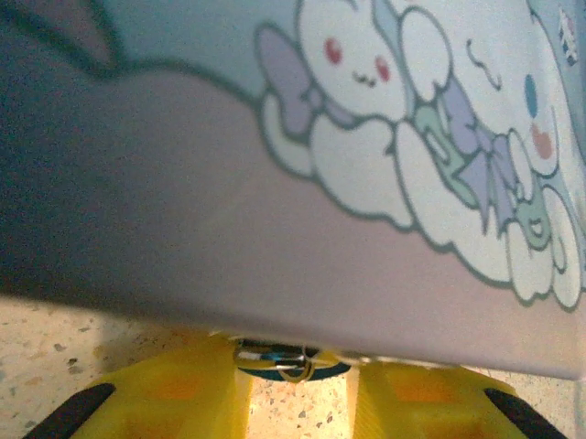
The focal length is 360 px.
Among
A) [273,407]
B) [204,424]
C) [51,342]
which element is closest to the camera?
[204,424]

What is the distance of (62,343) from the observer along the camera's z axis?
7.6 cm

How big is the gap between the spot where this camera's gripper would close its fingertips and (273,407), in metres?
0.027

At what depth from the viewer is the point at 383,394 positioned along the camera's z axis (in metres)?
0.061

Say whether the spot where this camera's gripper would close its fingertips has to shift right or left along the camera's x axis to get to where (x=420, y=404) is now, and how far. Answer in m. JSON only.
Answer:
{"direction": "right", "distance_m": 0.020}

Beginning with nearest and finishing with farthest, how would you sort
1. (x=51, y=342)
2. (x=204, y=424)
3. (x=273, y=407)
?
(x=204, y=424), (x=51, y=342), (x=273, y=407)

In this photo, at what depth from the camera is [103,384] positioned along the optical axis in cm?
6.3

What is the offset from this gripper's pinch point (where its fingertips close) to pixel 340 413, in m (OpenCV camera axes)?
(0.015, 0.033, 0.029)

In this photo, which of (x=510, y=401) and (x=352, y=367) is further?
(x=352, y=367)

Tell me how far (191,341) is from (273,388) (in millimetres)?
31

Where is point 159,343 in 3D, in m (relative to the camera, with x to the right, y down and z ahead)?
(-0.033, 0.031, 0.088)

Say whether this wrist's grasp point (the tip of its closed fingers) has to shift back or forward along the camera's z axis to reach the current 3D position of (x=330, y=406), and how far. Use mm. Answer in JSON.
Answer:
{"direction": "forward", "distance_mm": 27}

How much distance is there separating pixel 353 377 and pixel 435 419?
0.99 inches

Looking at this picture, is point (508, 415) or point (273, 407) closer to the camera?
point (508, 415)

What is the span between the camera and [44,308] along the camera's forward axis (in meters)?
0.074

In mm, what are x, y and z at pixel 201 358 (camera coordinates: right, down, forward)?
(-19, 29, 73)

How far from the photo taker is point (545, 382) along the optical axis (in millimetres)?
243

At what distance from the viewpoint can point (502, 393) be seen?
6.1cm

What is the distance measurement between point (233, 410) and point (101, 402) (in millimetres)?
24

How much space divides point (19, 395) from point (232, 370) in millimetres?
43

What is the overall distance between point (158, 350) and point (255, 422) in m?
0.037

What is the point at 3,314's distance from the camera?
70 mm

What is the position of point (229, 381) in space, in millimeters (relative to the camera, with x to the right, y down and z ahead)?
(-12, 30, 65)

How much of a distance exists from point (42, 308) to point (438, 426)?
80mm

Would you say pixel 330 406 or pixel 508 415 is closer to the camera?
pixel 508 415

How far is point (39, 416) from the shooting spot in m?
0.072

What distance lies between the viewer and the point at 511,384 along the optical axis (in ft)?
0.691
